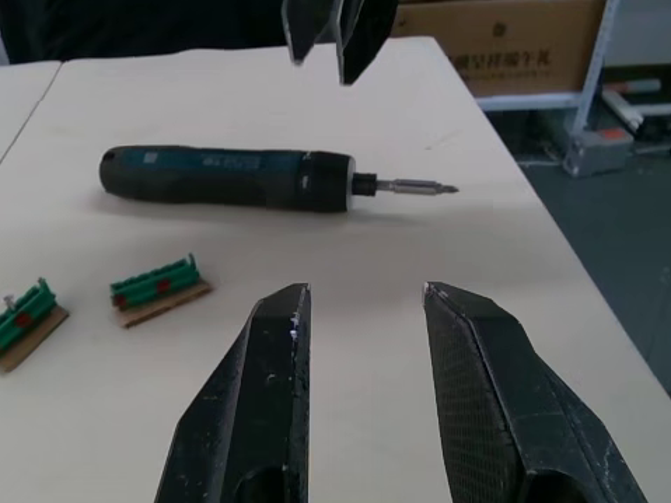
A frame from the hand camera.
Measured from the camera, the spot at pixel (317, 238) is 343 mm away.
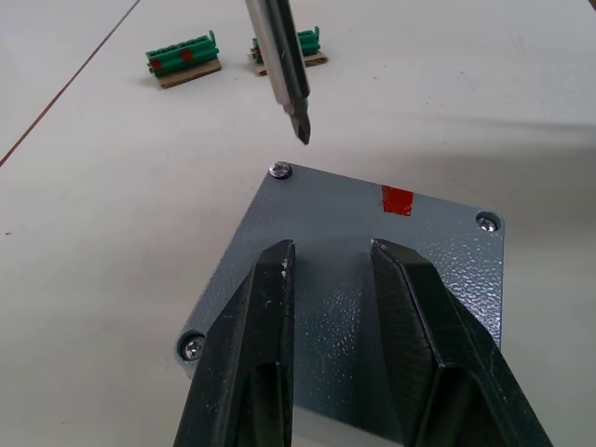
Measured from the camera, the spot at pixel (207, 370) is 60 mm away.
